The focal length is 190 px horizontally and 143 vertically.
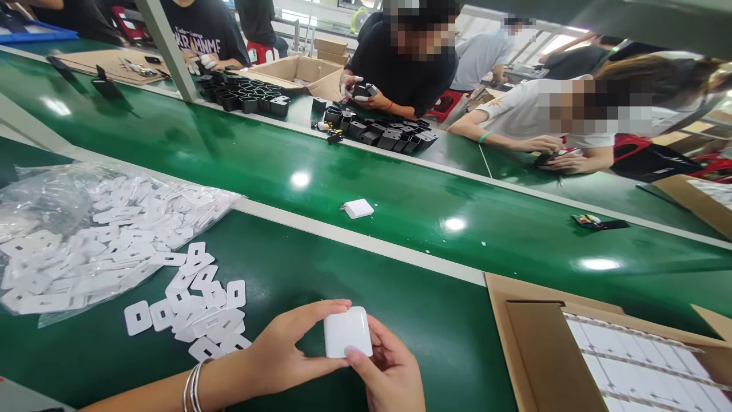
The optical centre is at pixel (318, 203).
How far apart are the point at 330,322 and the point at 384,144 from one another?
0.662m

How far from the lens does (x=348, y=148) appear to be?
0.677 m

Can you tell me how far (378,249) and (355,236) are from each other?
58 millimetres

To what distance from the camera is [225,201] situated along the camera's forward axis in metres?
0.394

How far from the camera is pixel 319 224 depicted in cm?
40.1

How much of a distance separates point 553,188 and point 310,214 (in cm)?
94.0

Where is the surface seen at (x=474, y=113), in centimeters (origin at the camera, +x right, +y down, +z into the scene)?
(67.9, -52.0, 82.5)

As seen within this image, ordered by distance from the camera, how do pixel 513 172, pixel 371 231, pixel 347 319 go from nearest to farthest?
pixel 347 319 < pixel 371 231 < pixel 513 172

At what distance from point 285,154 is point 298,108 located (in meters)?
0.389

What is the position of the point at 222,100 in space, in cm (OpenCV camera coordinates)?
(-33.2, -47.4, 65.6)

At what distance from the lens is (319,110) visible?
0.784 metres

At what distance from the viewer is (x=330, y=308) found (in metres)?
0.215

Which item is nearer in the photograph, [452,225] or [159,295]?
[159,295]

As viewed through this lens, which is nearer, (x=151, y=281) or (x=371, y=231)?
(x=151, y=281)

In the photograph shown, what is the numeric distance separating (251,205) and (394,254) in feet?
1.082

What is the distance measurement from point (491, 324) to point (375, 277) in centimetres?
22.1

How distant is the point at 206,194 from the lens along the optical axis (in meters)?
0.388

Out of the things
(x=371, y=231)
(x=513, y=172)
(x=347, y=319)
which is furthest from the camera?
(x=513, y=172)

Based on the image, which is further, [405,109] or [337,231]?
[405,109]

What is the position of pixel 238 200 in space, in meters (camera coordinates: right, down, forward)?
(-0.176, -0.009, 0.418)

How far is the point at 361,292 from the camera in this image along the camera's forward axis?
0.336 meters

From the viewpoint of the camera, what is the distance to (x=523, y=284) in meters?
0.382

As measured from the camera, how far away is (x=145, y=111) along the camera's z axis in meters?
0.719
